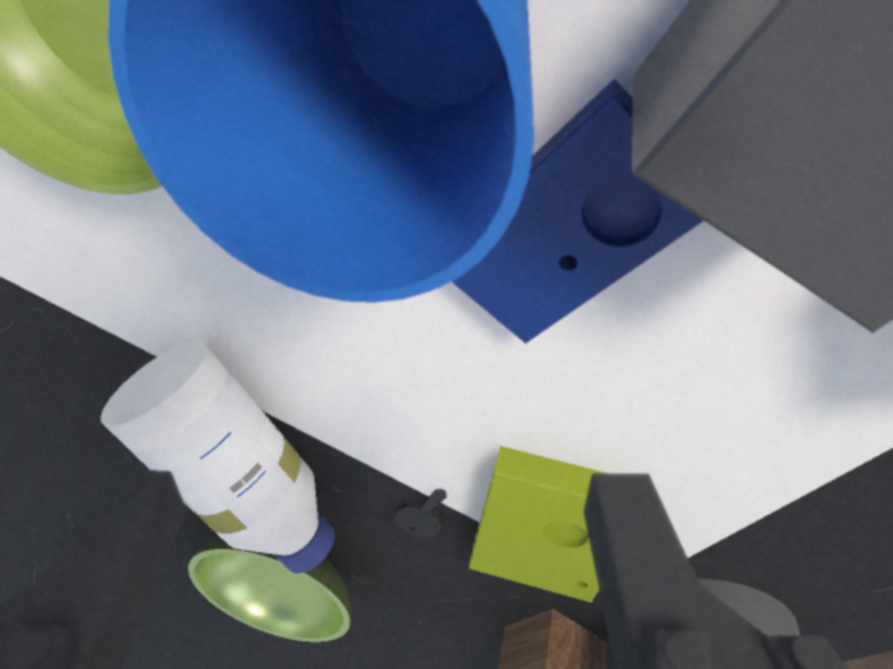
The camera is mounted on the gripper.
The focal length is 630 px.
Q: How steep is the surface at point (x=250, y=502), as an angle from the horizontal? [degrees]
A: 44
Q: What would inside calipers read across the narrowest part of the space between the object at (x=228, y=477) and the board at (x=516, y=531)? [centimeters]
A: 7
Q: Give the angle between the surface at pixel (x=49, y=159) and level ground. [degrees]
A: 85
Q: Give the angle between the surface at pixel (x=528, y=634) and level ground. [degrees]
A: 90
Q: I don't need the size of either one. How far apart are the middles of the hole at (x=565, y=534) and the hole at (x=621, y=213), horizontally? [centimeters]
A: 16
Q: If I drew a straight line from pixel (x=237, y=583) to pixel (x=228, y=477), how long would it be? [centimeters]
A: 17
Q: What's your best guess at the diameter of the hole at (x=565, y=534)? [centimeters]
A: 2
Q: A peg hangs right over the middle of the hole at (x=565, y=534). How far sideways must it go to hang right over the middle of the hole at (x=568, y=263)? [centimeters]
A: 15
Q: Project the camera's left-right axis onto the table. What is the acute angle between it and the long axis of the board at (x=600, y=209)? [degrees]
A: 50
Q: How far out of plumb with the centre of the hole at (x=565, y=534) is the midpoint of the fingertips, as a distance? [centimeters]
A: 17
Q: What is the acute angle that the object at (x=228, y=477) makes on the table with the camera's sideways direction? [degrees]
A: 64
